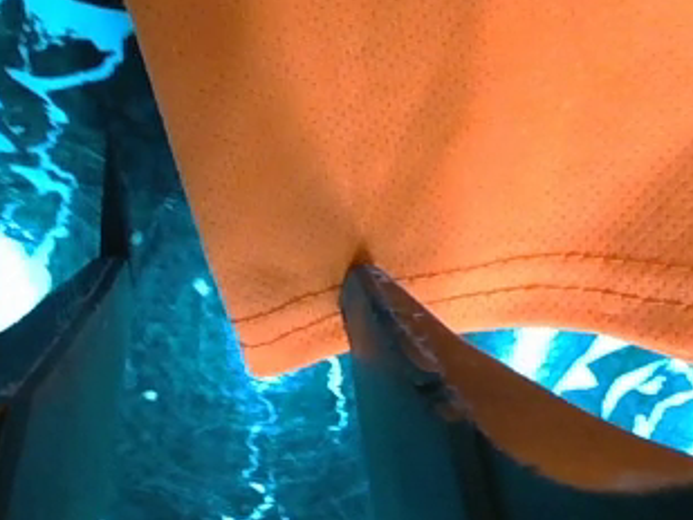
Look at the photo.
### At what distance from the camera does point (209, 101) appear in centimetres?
About 12.4 centimetres

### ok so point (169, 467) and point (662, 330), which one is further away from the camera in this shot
Point (169, 467)

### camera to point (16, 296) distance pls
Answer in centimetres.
About 14.9 centimetres

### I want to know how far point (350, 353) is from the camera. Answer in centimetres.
About 15.8 centimetres

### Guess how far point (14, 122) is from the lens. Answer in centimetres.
About 12.7 centimetres

